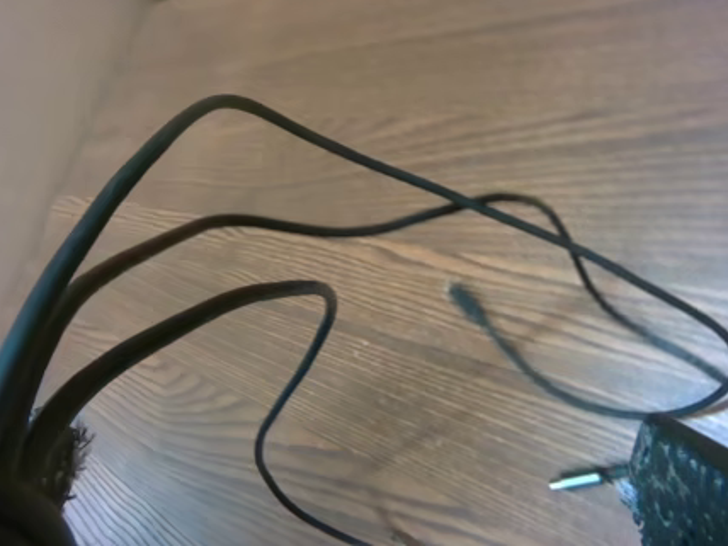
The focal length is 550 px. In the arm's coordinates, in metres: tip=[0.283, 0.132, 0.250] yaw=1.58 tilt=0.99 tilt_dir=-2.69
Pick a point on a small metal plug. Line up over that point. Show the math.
Small metal plug: at (574, 482)
Spot straight below the gripper: (636, 475)
Error right in the image ≈ -0.034 m
Error up in the image ≈ -0.003 m
Image right, in the arm's axes = (cos(yaw), sin(yaw)) = (cos(1.58), sin(1.58)) = (-0.009, 1.000)
Image up, in the arm's axes = (-sin(yaw), cos(yaw)) = (-1.000, -0.009)
Move = error right × image right + error up × image up = -0.034 × (-0.009, 1.000) + (-0.003) × (-1.000, -0.009) = (0.003, -0.034) m
New position = tip + move = (0.283, 0.132) + (0.003, -0.034) = (0.286, 0.098) m
Distance to move = √(0.003² + (-0.034)²) = 0.034 m
Lined up to begin with (within 0.02 m)? 0.034 ≥ 0.02, so no
